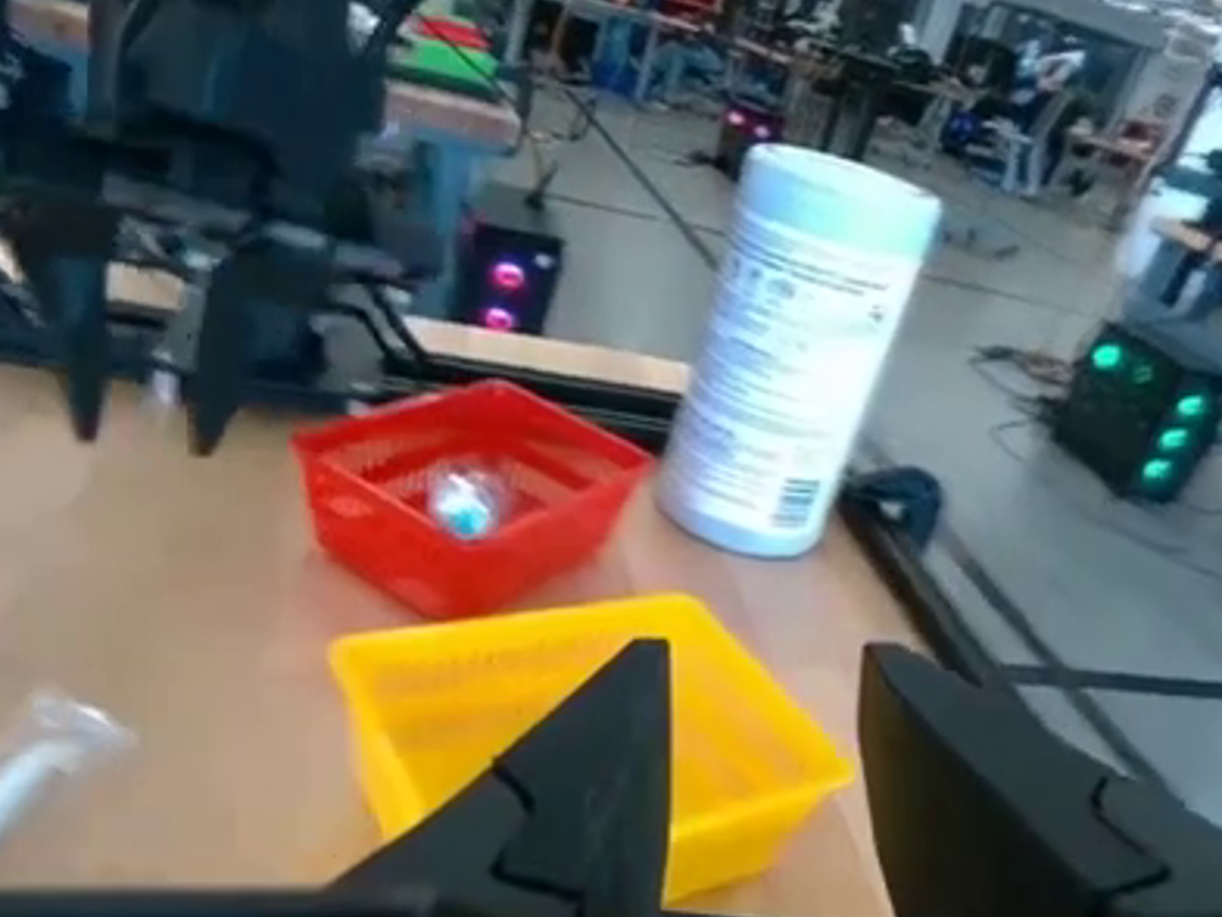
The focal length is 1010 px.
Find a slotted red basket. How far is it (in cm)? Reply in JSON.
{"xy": [487, 425], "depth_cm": 57.0}
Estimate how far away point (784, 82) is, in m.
4.872
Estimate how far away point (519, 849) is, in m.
0.062
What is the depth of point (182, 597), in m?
0.429
